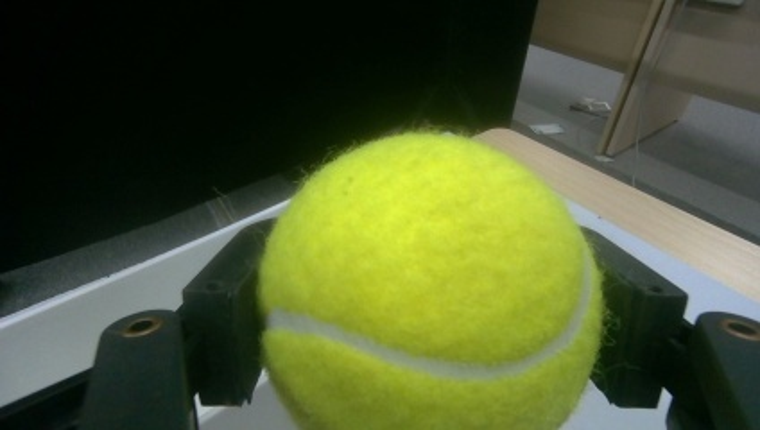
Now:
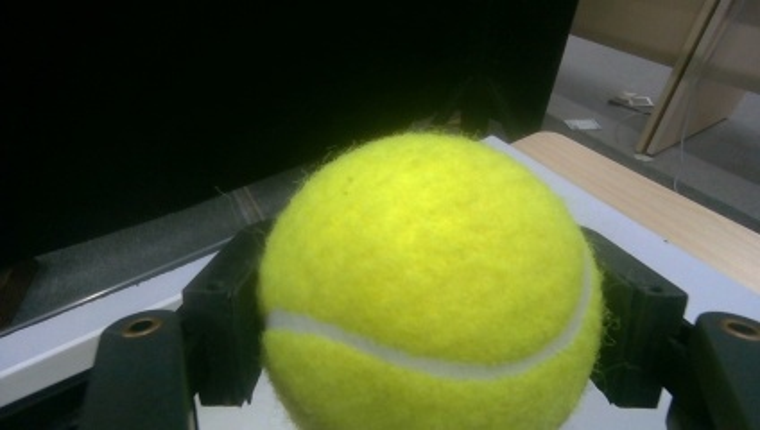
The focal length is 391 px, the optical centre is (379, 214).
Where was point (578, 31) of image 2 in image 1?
[536, 41]
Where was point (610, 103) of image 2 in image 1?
[571, 108]
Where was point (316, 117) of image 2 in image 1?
[288, 127]
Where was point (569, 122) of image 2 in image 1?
[533, 127]
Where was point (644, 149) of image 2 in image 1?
[604, 151]
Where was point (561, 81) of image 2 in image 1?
[525, 88]
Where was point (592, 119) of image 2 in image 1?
[555, 123]
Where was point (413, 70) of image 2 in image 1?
[381, 80]
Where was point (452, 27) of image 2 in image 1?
[417, 38]
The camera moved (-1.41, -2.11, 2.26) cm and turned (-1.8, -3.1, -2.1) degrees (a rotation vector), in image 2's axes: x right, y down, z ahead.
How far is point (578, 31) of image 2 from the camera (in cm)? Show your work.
In image 1: (536, 41)
Lens distortion: small
Without the rotation = (536, 41) rotated by (1.8, 3.1, 2.1) degrees = (570, 28)
Shift in x = 570 - 578 = -8 px, too small to triangulate
Estimated depth ≈ 155.1 cm
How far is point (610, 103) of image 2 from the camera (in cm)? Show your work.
In image 1: (571, 108)
Lens distortion: small
Without the rotation = (571, 108) rotated by (1.8, 3.1, 2.1) degrees = (604, 99)
Shift in x = 604 - 610 = -6 px, too small to triangulate
Estimated depth ≈ 181.7 cm
